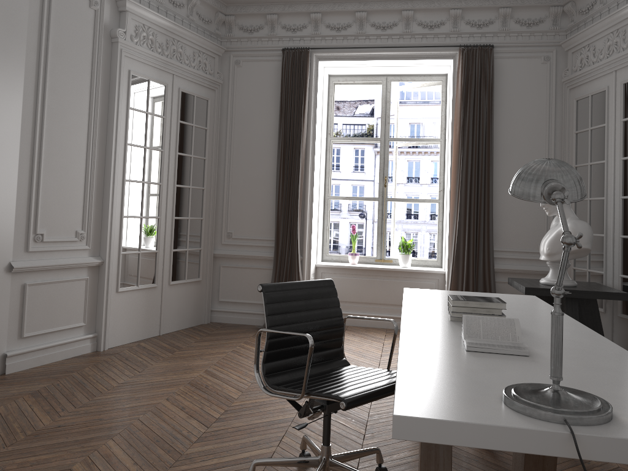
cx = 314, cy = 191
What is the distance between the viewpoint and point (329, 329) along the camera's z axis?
8.68ft

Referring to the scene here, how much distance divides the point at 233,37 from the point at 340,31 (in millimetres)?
1248

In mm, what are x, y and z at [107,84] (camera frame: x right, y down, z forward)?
(-1837, -951, 4812)

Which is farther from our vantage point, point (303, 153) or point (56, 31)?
point (303, 153)

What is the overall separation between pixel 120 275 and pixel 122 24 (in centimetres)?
227

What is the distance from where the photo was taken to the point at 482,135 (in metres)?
5.65

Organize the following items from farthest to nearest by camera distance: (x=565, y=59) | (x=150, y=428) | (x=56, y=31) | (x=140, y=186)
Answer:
(x=565, y=59) → (x=140, y=186) → (x=56, y=31) → (x=150, y=428)

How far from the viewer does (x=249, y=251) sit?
615cm

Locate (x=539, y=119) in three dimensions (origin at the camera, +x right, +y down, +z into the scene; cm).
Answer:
(237, -75, 570)

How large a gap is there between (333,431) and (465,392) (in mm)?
1812

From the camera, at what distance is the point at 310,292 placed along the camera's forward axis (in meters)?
2.62

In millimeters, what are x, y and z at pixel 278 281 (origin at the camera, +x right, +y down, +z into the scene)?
(-395, 988, 5968)

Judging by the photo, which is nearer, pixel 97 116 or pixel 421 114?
pixel 97 116

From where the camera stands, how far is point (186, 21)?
575cm

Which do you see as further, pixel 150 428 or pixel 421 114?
pixel 421 114

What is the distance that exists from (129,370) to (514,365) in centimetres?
322

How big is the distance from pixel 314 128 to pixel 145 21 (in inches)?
81.6

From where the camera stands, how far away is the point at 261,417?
3314mm

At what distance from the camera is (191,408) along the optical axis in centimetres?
342

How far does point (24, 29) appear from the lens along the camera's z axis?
4.08 m

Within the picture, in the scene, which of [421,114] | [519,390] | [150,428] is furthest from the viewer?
[421,114]

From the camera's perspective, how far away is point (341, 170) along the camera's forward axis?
9.55 meters

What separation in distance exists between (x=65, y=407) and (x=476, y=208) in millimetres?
4153
